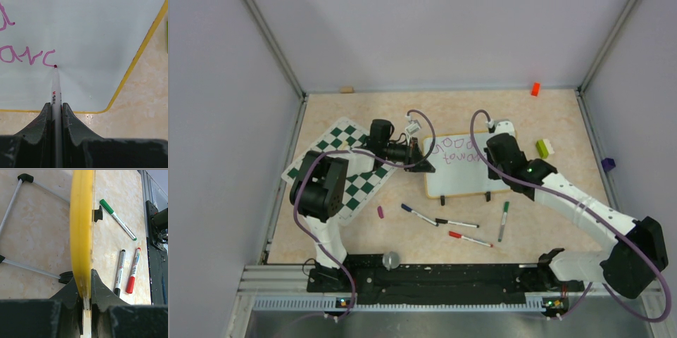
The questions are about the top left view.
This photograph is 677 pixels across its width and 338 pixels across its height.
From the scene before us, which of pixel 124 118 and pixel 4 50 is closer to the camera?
pixel 4 50

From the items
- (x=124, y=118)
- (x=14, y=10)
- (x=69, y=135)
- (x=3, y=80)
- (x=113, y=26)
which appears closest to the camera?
(x=69, y=135)

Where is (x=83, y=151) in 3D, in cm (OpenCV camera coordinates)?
(0.0, 1.4, 3.2)

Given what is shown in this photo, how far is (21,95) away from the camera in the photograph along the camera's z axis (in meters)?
0.218

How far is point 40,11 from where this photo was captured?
0.417 feet

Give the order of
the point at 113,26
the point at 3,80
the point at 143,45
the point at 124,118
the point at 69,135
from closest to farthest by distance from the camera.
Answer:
the point at 69,135 < the point at 113,26 < the point at 143,45 < the point at 3,80 < the point at 124,118

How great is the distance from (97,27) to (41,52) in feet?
0.209

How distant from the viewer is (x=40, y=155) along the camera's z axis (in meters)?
0.047

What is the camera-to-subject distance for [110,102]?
0.824 feet

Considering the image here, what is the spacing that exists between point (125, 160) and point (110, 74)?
171 millimetres

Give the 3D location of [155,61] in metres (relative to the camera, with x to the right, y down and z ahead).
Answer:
(0.136, -0.044, 0.315)

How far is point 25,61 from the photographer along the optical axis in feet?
0.555

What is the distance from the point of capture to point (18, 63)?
0.169 meters

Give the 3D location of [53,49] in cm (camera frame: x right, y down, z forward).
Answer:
(-3.3, -3.7, 16.0)

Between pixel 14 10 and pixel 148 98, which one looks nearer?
pixel 14 10

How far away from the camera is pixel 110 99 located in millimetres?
246

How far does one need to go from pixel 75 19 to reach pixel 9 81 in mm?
121

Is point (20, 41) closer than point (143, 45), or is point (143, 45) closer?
point (20, 41)

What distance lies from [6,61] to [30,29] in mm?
54

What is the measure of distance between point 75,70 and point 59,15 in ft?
0.235

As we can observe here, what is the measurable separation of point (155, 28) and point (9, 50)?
0.485 feet

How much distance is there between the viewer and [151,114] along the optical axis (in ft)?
1.040

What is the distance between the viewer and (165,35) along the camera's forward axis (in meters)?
0.317
